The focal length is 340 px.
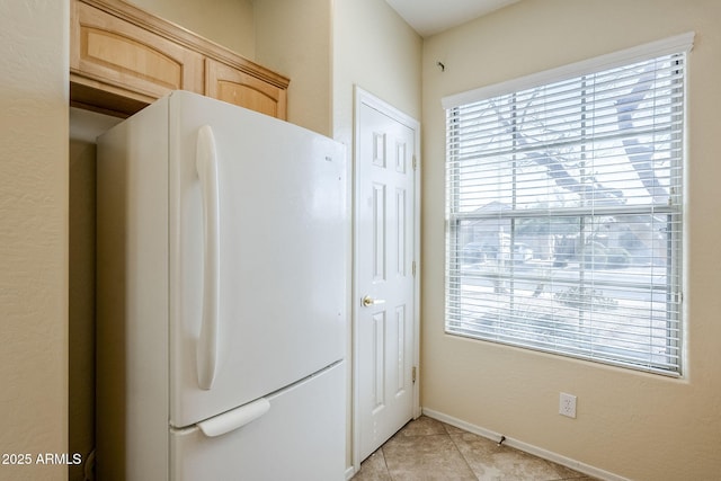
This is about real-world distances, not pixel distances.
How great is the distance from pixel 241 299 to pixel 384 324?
4.22ft

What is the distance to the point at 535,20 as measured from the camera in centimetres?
205

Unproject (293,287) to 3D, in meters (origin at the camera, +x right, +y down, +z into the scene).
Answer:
(-0.23, 0.16, 1.19)

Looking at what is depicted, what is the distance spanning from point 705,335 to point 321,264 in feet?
5.97

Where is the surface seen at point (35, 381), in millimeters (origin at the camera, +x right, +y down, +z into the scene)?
(-855, 370, 898)

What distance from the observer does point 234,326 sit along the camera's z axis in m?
1.00

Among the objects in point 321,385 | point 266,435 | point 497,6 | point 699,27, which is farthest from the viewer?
point 497,6

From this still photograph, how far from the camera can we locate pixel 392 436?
7.32 feet

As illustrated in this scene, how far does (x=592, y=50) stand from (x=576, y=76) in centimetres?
14

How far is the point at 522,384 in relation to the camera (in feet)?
6.88

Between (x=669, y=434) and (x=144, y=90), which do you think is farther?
(x=669, y=434)

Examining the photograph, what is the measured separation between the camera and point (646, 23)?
172 centimetres

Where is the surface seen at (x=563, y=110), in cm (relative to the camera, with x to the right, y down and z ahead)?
(117, -75, 197)

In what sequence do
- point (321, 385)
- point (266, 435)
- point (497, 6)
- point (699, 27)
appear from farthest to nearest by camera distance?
point (497, 6), point (699, 27), point (321, 385), point (266, 435)

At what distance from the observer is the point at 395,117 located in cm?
222

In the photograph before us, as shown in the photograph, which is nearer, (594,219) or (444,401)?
(594,219)

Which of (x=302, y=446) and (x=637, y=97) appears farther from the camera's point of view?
(x=637, y=97)

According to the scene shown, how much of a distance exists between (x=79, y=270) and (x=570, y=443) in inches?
103

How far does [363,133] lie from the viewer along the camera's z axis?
1.96m

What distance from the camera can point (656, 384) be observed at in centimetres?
170

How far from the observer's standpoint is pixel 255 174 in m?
1.05

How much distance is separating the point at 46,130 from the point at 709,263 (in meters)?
2.58

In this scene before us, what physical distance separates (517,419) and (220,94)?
8.11 ft
